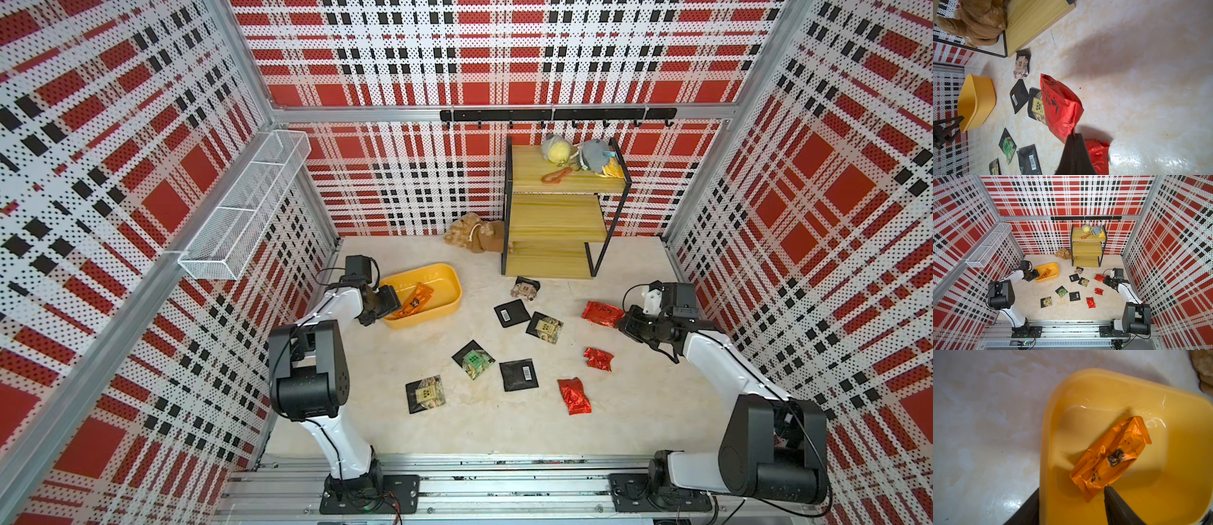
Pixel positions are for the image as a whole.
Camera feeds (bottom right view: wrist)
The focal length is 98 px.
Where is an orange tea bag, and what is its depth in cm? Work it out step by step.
Location: (1110, 456)
Edge pixels: (1077, 485), (1145, 426)
Size in pixels = √((1145 - 1077)² + (485 - 426)²) = 90 px
Actual size ≈ 12.7 cm
Depth = focal length × actual size / size in pixels = 98 × 12.7 / 90 = 13.8 cm
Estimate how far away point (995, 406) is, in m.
0.12
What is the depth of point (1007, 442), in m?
0.13
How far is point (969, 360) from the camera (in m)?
0.11
